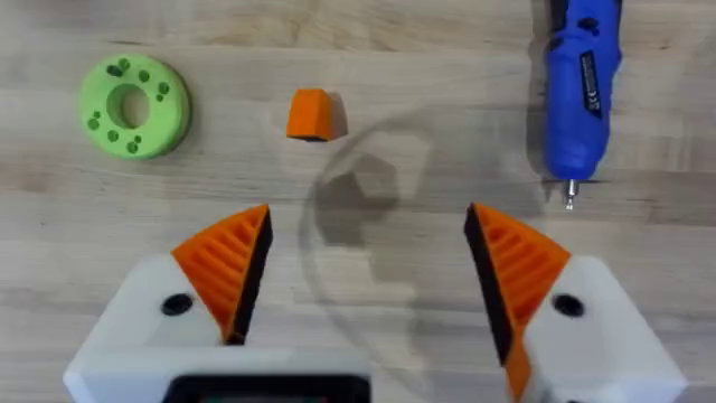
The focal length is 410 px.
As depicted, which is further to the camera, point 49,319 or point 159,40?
point 49,319

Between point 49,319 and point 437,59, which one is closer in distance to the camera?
point 437,59

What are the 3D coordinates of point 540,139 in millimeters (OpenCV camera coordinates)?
(154, -49, 354)

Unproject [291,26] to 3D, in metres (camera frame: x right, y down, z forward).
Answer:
(-0.062, -0.147, 0.354)

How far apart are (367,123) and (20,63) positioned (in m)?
0.315

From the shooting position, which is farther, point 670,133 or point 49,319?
point 49,319

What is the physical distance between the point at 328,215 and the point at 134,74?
0.658 ft

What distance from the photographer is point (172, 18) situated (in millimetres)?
357

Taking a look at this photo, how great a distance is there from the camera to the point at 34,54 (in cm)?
36.4

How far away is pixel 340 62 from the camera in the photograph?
355 millimetres

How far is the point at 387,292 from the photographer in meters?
0.372

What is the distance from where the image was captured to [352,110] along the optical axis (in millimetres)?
358

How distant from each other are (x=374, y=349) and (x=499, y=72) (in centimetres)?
27.1

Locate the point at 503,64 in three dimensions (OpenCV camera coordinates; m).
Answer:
(0.120, -0.112, 0.350)

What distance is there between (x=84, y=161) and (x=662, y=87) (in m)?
0.511

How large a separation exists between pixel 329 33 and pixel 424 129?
0.117 m

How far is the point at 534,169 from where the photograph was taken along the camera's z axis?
1.169 feet

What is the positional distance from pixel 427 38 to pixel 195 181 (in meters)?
0.241

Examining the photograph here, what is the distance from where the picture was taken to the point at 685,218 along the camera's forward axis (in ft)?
1.166

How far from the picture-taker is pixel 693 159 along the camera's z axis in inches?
13.80

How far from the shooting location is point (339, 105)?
1.174 feet
